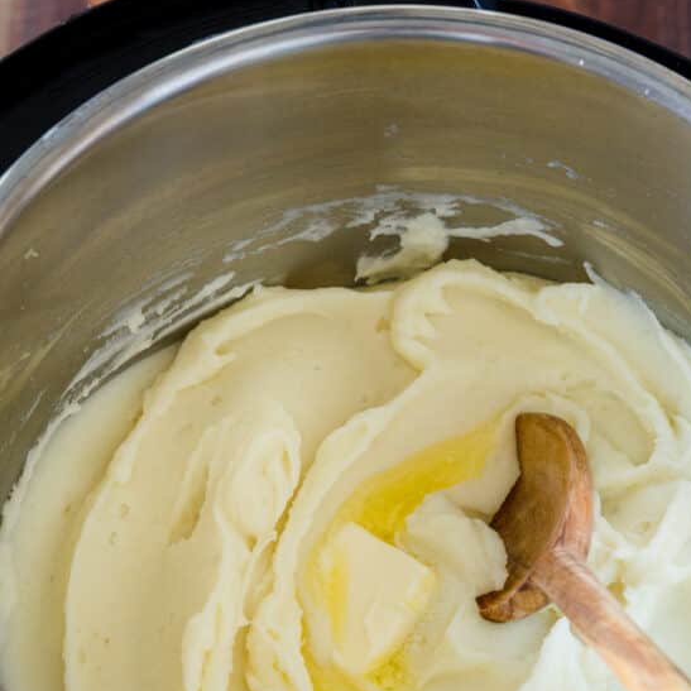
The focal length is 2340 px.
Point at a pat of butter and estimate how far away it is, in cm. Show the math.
Location: (373, 598)
Edge pixels: (370, 673), (374, 536)
Apparent size = sqrt((374 - 370)^2 + (673 - 536)^2) = 137 px
Actual size ≈ 4.3 cm
Distance = focal length * actual size / apparent size = 2340 * 4.3 / 137 = 73.4 cm
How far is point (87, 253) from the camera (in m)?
0.711
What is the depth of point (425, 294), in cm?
76.4
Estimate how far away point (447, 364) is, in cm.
75.9
